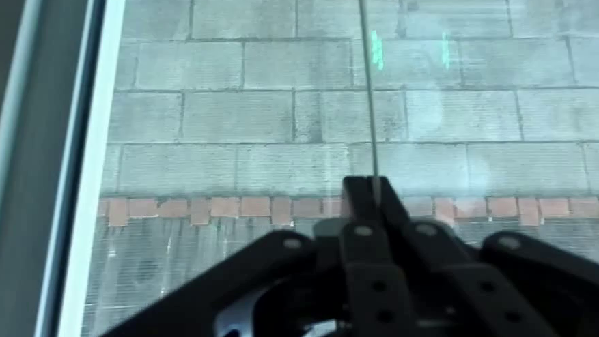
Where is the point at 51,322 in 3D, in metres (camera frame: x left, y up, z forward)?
(0.105, -0.065, 0.209)

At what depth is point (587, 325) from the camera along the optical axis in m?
0.108

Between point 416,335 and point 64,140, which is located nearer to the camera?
point 416,335

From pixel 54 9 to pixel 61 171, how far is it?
0.083 meters

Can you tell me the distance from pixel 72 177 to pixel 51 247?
0.035 meters

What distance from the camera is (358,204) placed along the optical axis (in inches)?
5.71

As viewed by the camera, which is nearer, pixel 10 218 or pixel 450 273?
pixel 450 273

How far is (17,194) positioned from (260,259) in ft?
0.477

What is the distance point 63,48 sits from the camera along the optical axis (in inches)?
9.11

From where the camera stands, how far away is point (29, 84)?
22.2 centimetres

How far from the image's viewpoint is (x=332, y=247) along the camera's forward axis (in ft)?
0.424

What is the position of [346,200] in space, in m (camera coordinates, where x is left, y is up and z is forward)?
(-0.014, -0.009, 0.152)

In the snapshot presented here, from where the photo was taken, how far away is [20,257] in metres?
0.200

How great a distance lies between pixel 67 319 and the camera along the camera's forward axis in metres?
0.221

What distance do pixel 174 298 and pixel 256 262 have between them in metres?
0.020

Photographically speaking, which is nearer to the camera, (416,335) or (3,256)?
(416,335)

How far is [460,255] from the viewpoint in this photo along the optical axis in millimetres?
119

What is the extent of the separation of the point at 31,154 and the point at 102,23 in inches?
3.42

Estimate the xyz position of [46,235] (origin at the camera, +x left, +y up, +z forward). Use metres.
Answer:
(0.106, -0.028, 0.205)

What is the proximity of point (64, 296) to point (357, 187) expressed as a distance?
0.477ft

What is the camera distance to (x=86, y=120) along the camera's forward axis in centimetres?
24.1
